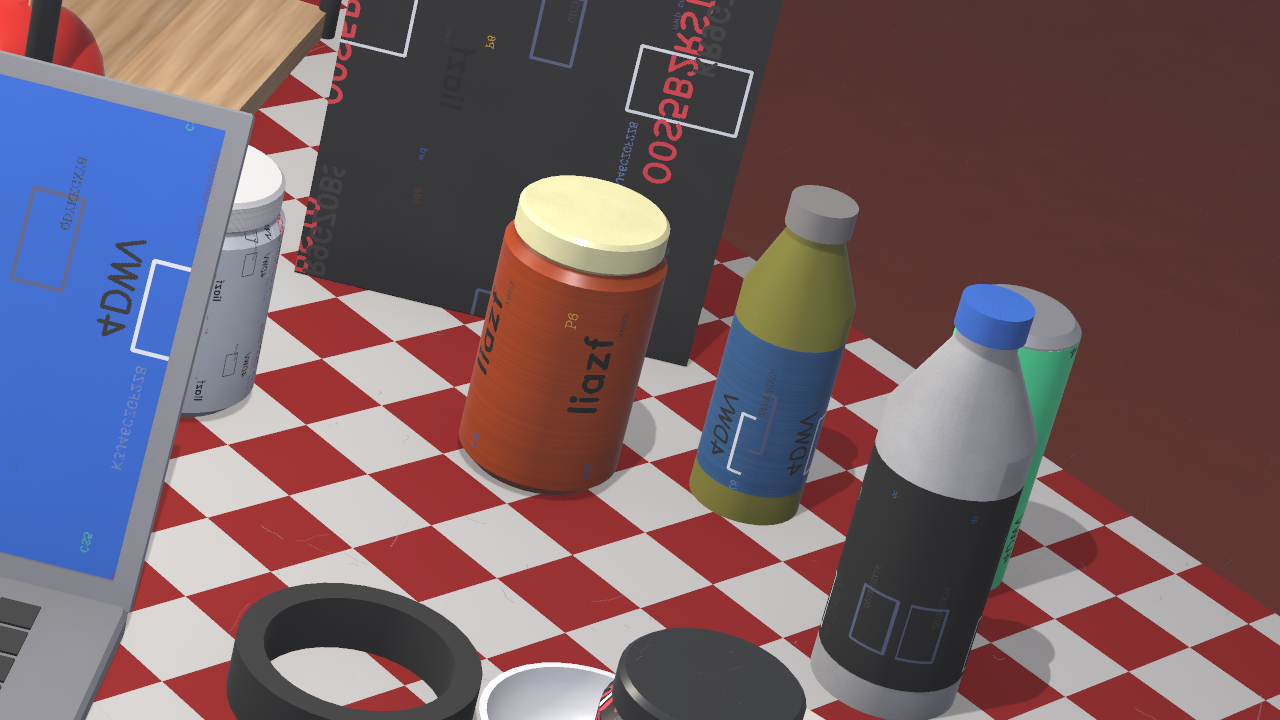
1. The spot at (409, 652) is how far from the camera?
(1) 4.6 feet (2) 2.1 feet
(1) 4.6 feet
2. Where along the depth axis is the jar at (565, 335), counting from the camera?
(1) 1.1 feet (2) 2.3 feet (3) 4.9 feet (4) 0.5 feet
(3) 4.9 feet
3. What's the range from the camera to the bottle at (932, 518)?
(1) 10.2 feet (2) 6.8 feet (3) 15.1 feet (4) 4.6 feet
(4) 4.6 feet
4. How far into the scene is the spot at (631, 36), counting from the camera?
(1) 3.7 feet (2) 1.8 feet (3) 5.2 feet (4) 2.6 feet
(3) 5.2 feet
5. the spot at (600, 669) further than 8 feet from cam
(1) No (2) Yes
(1) No
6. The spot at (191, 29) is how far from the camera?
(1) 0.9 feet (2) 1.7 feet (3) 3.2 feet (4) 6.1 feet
(4) 6.1 feet
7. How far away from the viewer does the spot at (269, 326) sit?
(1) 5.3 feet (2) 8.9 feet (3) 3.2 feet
(1) 5.3 feet
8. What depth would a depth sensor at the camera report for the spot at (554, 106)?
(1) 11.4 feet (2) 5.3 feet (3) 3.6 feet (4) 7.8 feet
(2) 5.3 feet
